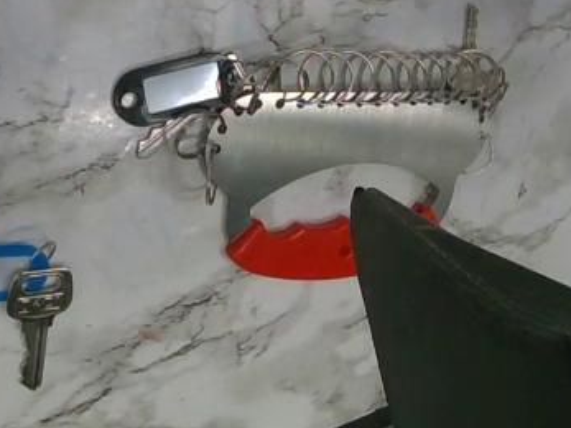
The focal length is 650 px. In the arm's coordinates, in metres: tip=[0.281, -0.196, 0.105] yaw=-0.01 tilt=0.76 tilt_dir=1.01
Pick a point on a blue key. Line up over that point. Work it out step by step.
Blue key: at (37, 298)
Spot straight below the gripper: (63, 118)
Gap right in the picture ≈ -0.013 m
Gap up in the picture ≈ -0.067 m
Picture right, in the arm's axes = (cos(yaw), sin(yaw)) = (cos(-0.01), sin(-0.01)) = (1.000, -0.010)
Picture up, in the arm's axes = (-sin(yaw), cos(yaw)) = (0.010, 1.000)
Move = gap right * picture right + gap up * picture up = -0.013 * (1.000, -0.010) + (-0.067) * (0.010, 1.000) = (-0.014, -0.067) m
Goal = tip + move = (0.281, -0.196) + (-0.014, -0.067) = (0.267, -0.263) m
Distance to move = sqrt((-0.014)^2 + (-0.067)^2) = 0.068 m
Lined up already (within 0.02 m)? 0.068 >= 0.02, so no
